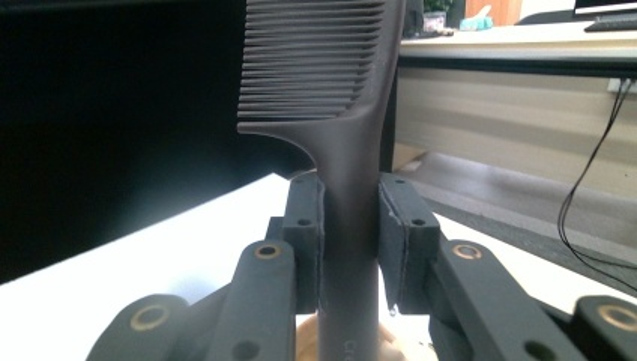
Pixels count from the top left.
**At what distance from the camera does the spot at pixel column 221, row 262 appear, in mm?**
Roughly 366 mm from the viewpoint.

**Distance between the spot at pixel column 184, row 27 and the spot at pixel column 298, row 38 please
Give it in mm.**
That's roughly 481 mm.

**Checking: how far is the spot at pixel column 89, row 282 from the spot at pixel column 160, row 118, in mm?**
About 251 mm.

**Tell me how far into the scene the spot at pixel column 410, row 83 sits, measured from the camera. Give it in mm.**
Depth: 1550 mm.

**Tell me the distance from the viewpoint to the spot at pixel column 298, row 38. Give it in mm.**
Maybe 90 mm.

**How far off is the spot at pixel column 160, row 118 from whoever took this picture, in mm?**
501 mm, roughly.

